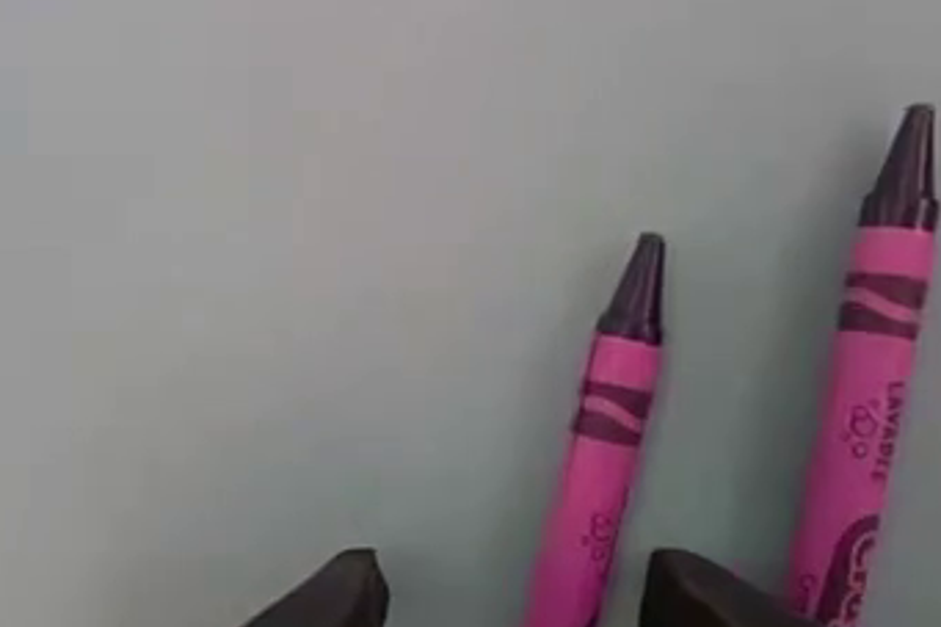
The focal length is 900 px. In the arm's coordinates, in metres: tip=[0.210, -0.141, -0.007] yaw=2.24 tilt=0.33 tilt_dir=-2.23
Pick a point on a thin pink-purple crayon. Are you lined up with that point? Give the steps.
Thin pink-purple crayon: at (569, 556)
Where the gripper would land: (516, 599)
Gap right in the image ≈ 0.006 m
Gap up in the image ≈ 0.007 m
Image right, in the arm's axes = (cos(yaw), sin(yaw)) = (cos(2.24), sin(2.24)) = (-0.620, 0.784)
Image up, in the arm's axes = (-sin(yaw), cos(yaw)) = (-0.784, -0.620)
Move = gap right × image right + gap up × image up = 0.006 × (-0.620, 0.784) + 0.007 × (-0.784, -0.620) = (-0.009, 0.000) m
Goal = tip + move = (0.210, -0.141) + (-0.009, 0.000) = (0.201, -0.141) m
Length of the move = √((-0.009)² + 0.000²) = 0.009 m
Lined up (within 0.02 m)? 0.009 < 0.02, so yes
